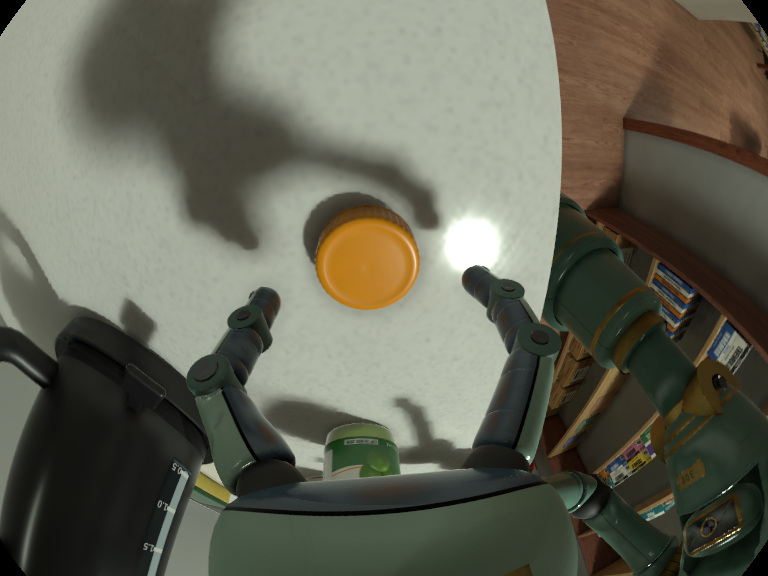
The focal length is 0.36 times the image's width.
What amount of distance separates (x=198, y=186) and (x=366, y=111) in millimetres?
73

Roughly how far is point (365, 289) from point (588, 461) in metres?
2.370

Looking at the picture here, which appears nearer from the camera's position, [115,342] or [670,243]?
[115,342]

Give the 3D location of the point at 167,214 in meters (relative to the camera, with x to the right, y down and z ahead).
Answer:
(-0.097, -0.033, 0.094)

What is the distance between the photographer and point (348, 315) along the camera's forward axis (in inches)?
5.15

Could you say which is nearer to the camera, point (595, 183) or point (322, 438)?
point (322, 438)

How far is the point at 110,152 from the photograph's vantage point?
72mm

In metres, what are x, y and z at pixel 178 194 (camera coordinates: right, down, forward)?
(-0.088, -0.040, 0.091)

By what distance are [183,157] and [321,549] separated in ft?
0.418

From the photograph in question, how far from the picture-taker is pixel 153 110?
69 millimetres

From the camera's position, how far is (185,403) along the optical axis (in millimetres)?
142

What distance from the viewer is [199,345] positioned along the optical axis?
0.136m

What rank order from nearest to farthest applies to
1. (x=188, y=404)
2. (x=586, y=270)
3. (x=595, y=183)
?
1. (x=188, y=404)
2. (x=586, y=270)
3. (x=595, y=183)

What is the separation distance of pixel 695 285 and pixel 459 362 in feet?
3.365

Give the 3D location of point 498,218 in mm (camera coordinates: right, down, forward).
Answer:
(49, -30, 110)

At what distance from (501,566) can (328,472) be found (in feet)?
0.580

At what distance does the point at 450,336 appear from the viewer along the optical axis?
0.472 ft

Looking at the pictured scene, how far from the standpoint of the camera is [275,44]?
0.066m

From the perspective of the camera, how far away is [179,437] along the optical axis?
0.134m

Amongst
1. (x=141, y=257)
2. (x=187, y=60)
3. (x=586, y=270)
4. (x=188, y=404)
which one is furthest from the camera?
(x=586, y=270)

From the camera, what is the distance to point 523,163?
0.317 ft

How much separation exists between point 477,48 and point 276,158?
8.7 cm

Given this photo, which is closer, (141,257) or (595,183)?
(141,257)
